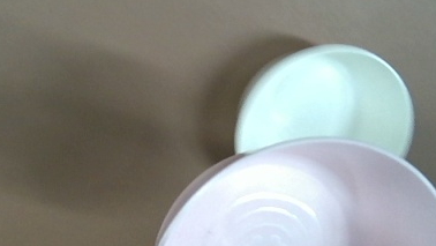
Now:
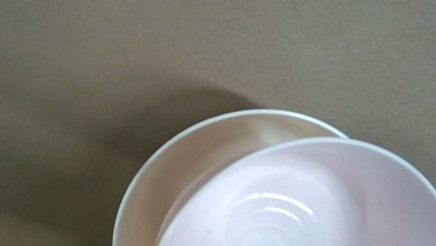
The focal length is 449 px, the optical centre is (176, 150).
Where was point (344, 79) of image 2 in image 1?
[377, 26]
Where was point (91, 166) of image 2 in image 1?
[210, 101]
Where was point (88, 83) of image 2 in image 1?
[207, 44]
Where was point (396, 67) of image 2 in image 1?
[412, 15]
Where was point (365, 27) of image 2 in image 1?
out of view
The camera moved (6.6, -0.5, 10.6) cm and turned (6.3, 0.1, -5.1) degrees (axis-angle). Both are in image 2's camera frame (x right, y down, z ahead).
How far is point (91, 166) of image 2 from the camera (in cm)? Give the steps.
Same point in image 1: (210, 101)
Lens distortion: small
With the camera's turn undone = (210, 101) rotated by (-6.3, -0.1, 5.1) degrees = (211, 154)
Parallax in x = 211 − 91 = 120 px
Pixels from centre = 211 − 176 = 35 px
Depth = (focal length × move right − pixels from centre × move ahead) ÷ parallax = (449 × 6.6 − 35 × 10.6) ÷ 120 = (2963.4 − 371) ÷ 120 = 2592.4 ÷ 120 = 21.6 cm
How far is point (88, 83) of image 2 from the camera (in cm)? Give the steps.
Same point in image 1: (207, 44)
Lens distortion: small
With the camera's turn undone = (207, 44) rotated by (-6.3, -0.1, 5.1) degrees = (213, 98)
Parallax in x = 213 − 88 = 125 px
Pixels from centre = 213 − 176 = 37 px
Depth = (focal length × move right − pixels from centre × move ahead) ÷ parallax = (449 × 6.6 − 37 × 10.6) ÷ 125 = (2963.4 − 392.2) ÷ 125 = 2571.2 ÷ 125 = 20.6 cm
